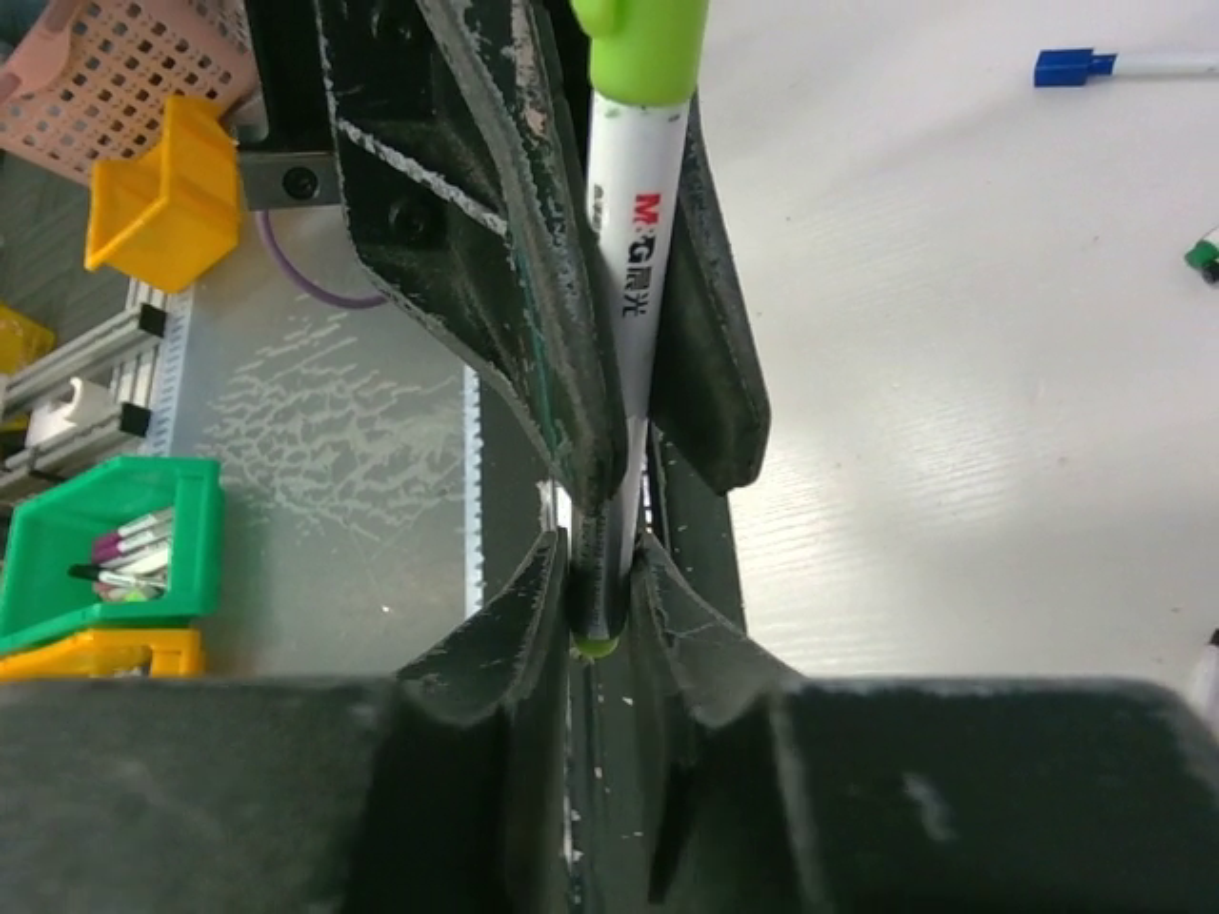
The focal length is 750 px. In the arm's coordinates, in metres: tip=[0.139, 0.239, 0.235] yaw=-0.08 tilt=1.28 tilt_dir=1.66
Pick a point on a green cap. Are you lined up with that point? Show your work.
Green cap: at (644, 39)
Going straight down, the gripper lands at: (843, 643)
Gap right in the image: about 0.050 m (measured parallel to the ground, though from here the point appears left of the landing spot)
Gap up in the image: about 0.027 m
Image right, in the arm's axes = (cos(yaw), sin(yaw)) = (cos(-0.08), sin(-0.08)) = (0.997, -0.080)
Image up, in the arm's axes = (-sin(yaw), cos(yaw)) = (0.080, 0.997)
Move = gap right * image right + gap up * image up = 0.050 * (0.997, -0.080) + 0.027 * (0.080, 0.997) = (0.052, 0.023) m
Goal = tip + move = (0.139, 0.239) + (0.052, 0.023) = (0.191, 0.262) m
Distance to move = sqrt(0.052^2 + 0.023^2) = 0.057 m
Lined up (within 0.02 m)? 0.057 >= 0.02, so no
